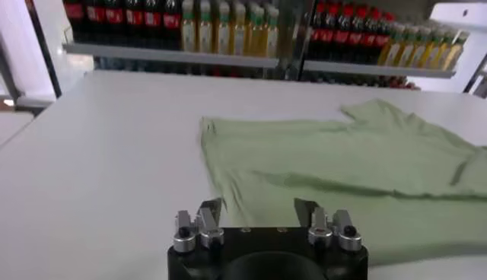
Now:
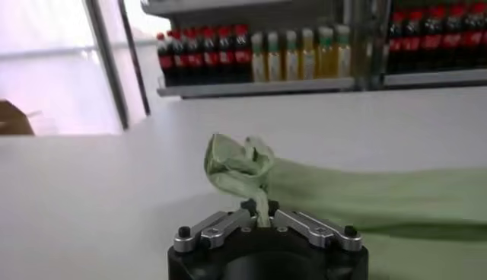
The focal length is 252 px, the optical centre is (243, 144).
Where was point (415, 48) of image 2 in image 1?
[329, 40]
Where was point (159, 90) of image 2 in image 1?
[65, 46]
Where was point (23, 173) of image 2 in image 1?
out of view
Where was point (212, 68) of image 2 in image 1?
[135, 28]
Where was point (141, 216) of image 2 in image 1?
[101, 217]
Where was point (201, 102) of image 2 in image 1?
[133, 76]
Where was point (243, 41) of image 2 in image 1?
[173, 4]
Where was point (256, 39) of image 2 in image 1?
[188, 4]
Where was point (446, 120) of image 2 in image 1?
[351, 117]
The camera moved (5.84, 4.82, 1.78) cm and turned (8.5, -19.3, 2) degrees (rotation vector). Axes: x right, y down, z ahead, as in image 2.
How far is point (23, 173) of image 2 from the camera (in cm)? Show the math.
In image 1: out of view, so can't triangulate
Depth ~ 39.7 cm
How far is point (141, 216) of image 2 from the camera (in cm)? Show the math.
In image 1: (101, 217)
Lens distortion: small
Without the rotation = (101, 217) rotated by (-8.5, 19.3, -2) degrees = (197, 252)
Parallax in x = 197 - 141 = 56 px
Pixels from centre = 197 - 243 = -46 px
Depth = (focal length * move right - pixels from centre * move ahead) / parallax = (252 * 5.84 - (-46) * 1.78) / 56 = (1471.68 - (-81.88)) / 56 = 1553.56 / 56 = 27.7 cm
